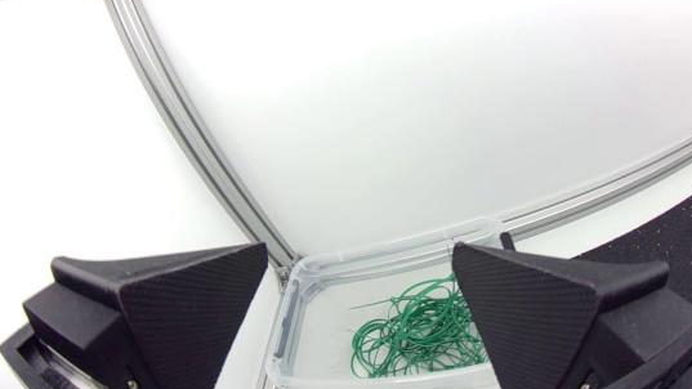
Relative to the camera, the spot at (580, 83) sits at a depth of 31.8 centimetres.
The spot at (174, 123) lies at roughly 39.0 centimetres from the camera.
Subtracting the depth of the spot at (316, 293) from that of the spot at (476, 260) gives -50.5 centimetres.
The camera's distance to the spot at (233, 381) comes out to 37.1 centimetres.
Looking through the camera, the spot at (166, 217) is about 36.4 centimetres away.
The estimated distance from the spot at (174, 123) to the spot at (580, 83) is 63.6 centimetres.
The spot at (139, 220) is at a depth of 31.8 centimetres.
